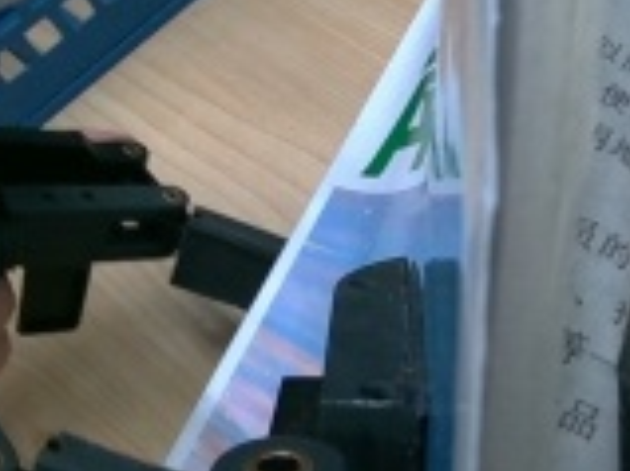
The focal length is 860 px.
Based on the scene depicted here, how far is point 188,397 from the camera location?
0.877 ft

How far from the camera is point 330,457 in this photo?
7.2 centimetres

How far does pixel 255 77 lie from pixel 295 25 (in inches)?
1.17

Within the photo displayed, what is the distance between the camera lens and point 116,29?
383 millimetres

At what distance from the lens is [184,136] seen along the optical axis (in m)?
0.34

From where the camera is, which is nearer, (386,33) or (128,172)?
(128,172)

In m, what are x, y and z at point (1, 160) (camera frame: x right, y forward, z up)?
(-0.083, 0.241, 0.020)

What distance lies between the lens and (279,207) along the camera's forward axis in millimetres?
301

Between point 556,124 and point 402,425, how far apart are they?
3.1cm

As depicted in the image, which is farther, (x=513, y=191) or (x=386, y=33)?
(x=386, y=33)

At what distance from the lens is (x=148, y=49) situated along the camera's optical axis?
1.269ft

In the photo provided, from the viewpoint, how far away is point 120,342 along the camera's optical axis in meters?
0.29

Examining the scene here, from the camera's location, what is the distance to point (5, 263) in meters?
0.22

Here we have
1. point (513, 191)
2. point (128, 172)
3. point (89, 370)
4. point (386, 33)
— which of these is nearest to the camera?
point (513, 191)

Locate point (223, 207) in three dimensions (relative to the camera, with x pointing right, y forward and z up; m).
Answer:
(-0.031, 0.310, 0.009)

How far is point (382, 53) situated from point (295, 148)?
5.2cm

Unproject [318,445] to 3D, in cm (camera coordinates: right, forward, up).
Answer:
(0.1, 7.4, -1.8)

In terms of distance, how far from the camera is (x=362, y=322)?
91mm

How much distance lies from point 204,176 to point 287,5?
3.60 inches

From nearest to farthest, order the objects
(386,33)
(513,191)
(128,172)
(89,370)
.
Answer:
(513,191) < (128,172) < (89,370) < (386,33)

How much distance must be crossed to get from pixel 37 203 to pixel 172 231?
0.04 meters

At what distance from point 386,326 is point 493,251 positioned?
3.3cm
